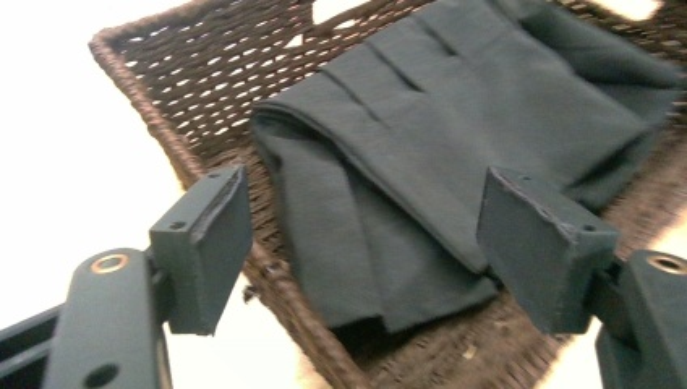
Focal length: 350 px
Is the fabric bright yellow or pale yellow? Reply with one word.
Neither

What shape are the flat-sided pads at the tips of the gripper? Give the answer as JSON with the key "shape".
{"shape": "rectangular block"}

what is distance between the surface at <494, 133> and the basket @ <185, 89>
Give it in centimetres. A rough figure will do.
about 23 cm

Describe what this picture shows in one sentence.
A robot gripper with two open fingers is held over a brown woven basket that has a dark grey piece of cloth lying folded inside it.

Would the cloth @ <454, 114> be farther from the viewpoint than the surface at <302, 375>? Yes or no?
yes

